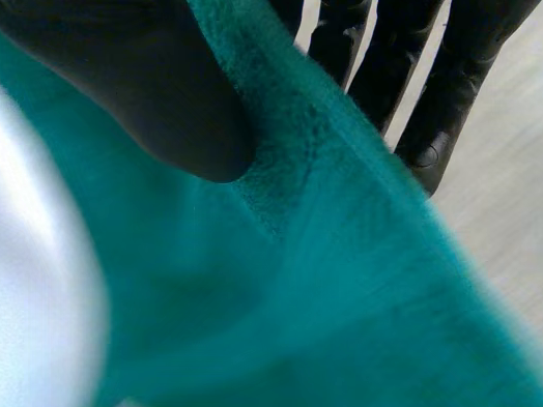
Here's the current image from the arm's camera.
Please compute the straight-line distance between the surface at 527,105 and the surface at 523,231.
Taking depth into account, the surface at 527,105 and the surface at 523,231 are 171 millimetres apart.
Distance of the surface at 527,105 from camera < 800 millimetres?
yes
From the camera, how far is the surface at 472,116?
The camera sees the surface at 472,116 at a depth of 555 millimetres.
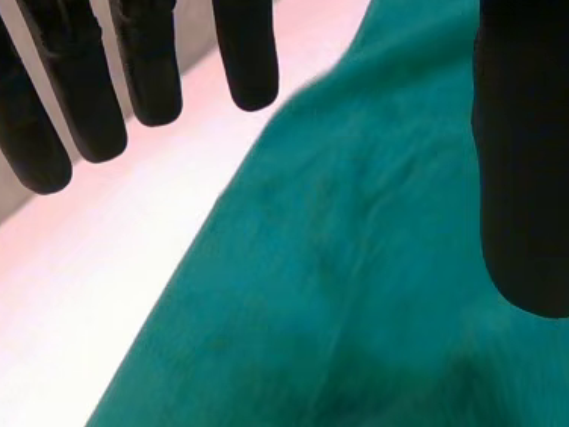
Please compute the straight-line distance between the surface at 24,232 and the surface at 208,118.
Taking depth into account, the surface at 24,232 and the surface at 208,118 are 243 millimetres apart.
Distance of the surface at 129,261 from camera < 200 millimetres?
no
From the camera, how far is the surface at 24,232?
The camera sees the surface at 24,232 at a depth of 653 millimetres.
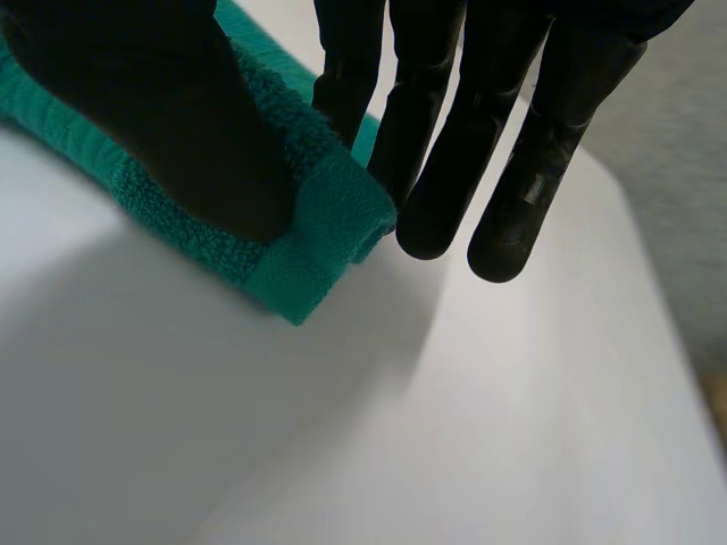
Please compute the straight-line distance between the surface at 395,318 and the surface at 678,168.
Taking depth into account, the surface at 395,318 and the surface at 678,168 are 598 millimetres apart.
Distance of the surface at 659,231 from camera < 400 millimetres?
no
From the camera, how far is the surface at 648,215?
The camera sees the surface at 648,215 at a depth of 639 millimetres.
